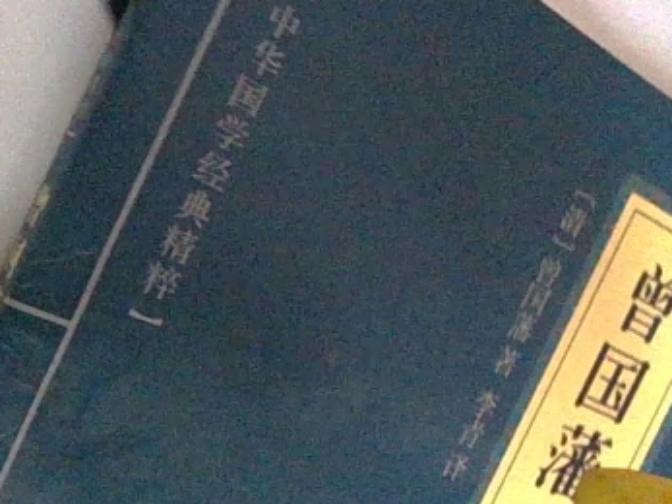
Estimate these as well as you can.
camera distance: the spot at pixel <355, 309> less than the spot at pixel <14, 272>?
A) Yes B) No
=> B
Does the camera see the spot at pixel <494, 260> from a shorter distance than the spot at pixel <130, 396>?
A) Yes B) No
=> B
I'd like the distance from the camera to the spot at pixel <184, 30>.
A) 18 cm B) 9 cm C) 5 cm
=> B
